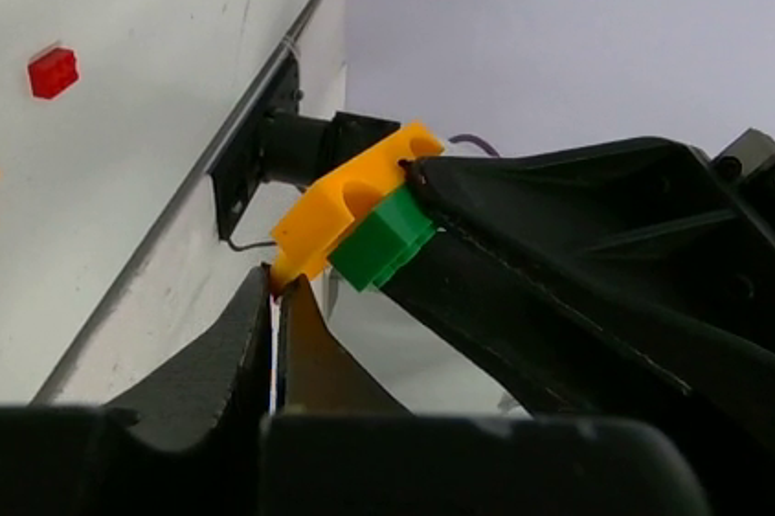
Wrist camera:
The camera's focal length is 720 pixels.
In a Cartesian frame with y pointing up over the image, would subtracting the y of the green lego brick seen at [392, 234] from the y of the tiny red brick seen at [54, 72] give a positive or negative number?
positive
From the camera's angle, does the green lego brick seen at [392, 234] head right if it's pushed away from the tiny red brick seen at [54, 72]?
yes
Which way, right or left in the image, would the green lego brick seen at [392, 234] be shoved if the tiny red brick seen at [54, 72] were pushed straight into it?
right
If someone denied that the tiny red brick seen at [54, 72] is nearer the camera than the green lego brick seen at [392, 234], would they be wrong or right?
right
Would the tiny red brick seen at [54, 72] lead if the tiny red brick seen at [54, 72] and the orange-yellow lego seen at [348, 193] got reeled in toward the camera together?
no
